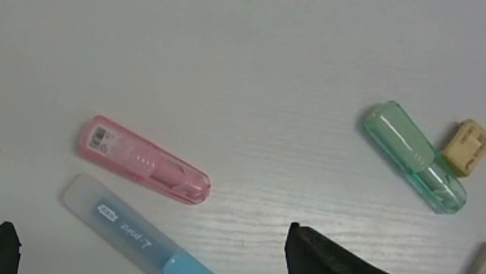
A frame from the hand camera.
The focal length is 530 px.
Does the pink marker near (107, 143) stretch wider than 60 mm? no
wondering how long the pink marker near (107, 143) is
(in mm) 85
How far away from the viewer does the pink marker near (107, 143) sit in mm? 320
